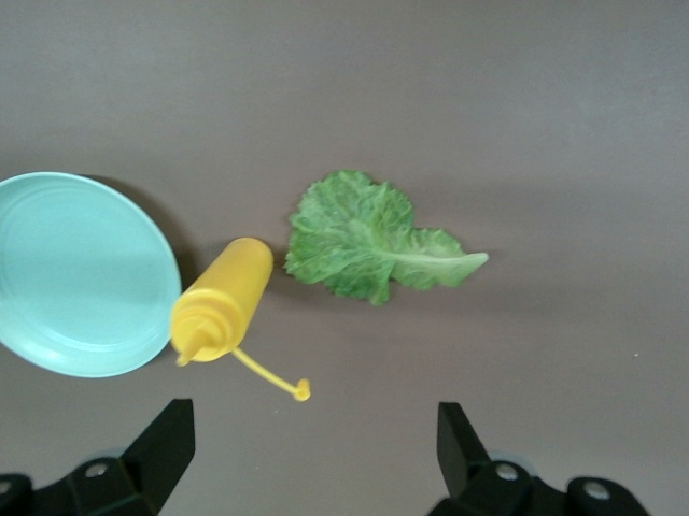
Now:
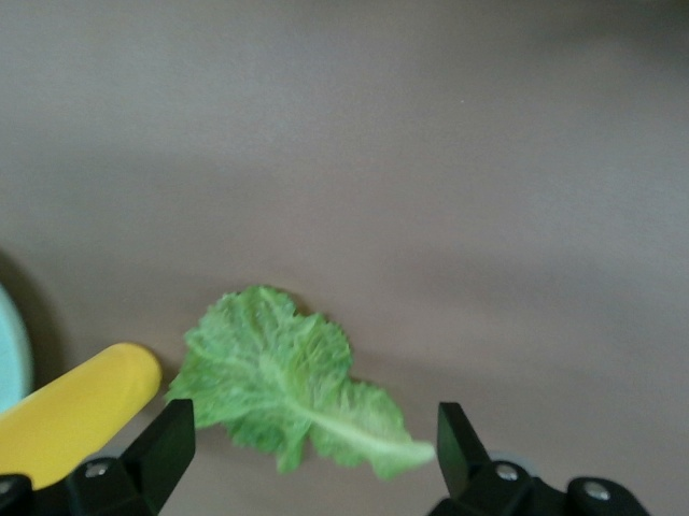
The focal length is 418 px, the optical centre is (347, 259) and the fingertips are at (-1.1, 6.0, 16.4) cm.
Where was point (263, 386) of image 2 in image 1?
[355, 243]
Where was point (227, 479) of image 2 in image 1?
[334, 326]
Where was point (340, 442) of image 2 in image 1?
[417, 271]
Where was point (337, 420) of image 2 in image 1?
[413, 255]
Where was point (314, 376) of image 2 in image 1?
[388, 232]
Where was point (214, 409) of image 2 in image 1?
[324, 266]
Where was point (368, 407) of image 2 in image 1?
[433, 243]
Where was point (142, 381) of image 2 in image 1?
[262, 263]
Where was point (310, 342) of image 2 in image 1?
[383, 205]
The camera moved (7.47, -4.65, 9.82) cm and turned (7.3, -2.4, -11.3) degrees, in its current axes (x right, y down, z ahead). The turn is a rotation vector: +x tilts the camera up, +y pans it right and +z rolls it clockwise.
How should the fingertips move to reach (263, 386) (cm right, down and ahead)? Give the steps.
Match in image 1: (355, 243)
Lens distortion: small
With the camera's turn undone = (355, 243) rotated by (-7.3, 2.4, 11.3) degrees = (370, 300)
Disparity in x = 370 - 263 = 107 px
Pixels from centre = 370 - 347 = 23 px
Depth = (focal length * move right - pixels from centre * move ahead) / disparity = (418 * 7.47 - 23 * 9.82) / 107 = (3122.46 - 225.86) / 107 = 2896.6 / 107 = 27.1 cm
Right of the camera = (x - centre x) * depth / focal length = (263 - 347) * 27.1 / 418 = -5.4 cm
Down from the camera = (y - centre y) * depth / focal length = (386 - 259) * 27.1 / 418 = 8.2 cm
Offset = (right, down, depth) - fingertips = (-5.4, 8.2, 27.1) - (-1.1, 6.0, 16.4) = (-4.3, 2.2, 10.7) cm
Between the fingers? no
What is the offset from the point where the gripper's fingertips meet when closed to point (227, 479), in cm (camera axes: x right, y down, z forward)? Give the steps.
Match in image 1: (334, 326)
Lens distortion: small
With the camera's turn undone = (334, 326) rotated by (-7.3, 2.4, 11.3) degrees = (333, 379)
Disparity in x = 333 - 227 = 106 px
Pixels from centre = 333 - 347 = -14 px
Depth = (focal length * move right - pixels from centre * move ahead) / disparity = (418 * 7.47 - (-14) * 9.82) / 106 = (3122.46 - (-137.48)) / 106 = 3259.94 / 106 = 30.8 cm
Right of the camera ~ -8.9 cm
Down from the camera ~ 16.4 cm
Offset = (right, down, depth) - fingertips = (-8.9, 16.4, 30.8) - (-1.1, 6.0, 16.4) = (-7.8, 10.4, 14.4) cm
Between the fingers? no
